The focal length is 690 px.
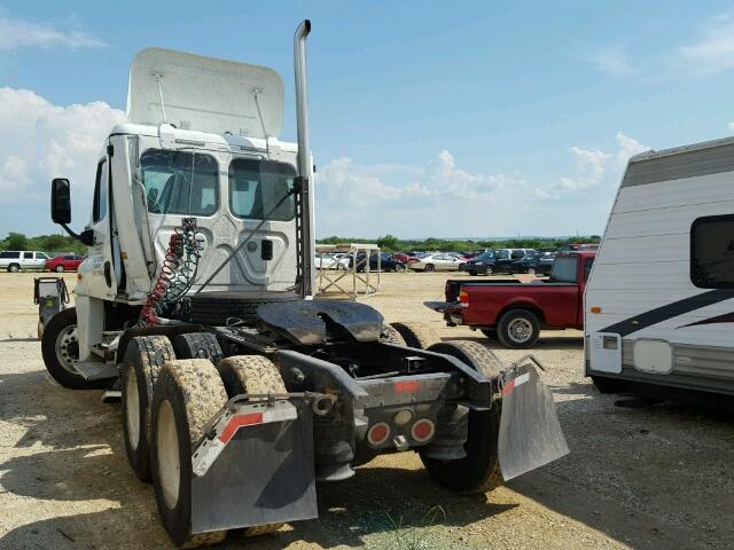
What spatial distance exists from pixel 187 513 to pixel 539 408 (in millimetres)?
2339

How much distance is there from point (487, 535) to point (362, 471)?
4.84ft

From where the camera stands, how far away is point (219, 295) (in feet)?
20.2

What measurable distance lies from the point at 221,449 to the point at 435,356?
1678 millimetres

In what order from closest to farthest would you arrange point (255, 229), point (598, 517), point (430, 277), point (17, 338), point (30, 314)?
1. point (598, 517)
2. point (255, 229)
3. point (17, 338)
4. point (30, 314)
5. point (430, 277)

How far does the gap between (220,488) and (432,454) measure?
141cm

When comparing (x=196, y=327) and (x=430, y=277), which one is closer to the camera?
(x=196, y=327)

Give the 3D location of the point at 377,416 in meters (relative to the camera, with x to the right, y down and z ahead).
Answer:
(0.06, 0.83, 4.02)

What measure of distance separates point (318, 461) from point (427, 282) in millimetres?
32154

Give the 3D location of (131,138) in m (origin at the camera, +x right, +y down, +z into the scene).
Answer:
(-2.31, -1.34, 6.75)

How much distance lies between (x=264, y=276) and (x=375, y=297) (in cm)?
1872

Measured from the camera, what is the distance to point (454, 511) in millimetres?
4562

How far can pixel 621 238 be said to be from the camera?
24.3 ft

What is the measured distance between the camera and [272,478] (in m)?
3.60

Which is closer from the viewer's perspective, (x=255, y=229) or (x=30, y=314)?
(x=255, y=229)

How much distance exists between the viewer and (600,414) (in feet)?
24.5

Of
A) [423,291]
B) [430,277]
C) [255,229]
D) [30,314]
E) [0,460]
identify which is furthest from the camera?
[430,277]

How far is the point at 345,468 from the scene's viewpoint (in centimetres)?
390

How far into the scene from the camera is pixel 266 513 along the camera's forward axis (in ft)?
11.7

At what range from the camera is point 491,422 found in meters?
4.45

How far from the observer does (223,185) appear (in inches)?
280

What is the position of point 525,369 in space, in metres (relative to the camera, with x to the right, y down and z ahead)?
(1.02, 0.61, 4.45)

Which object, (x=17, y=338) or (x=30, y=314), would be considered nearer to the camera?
(x=17, y=338)
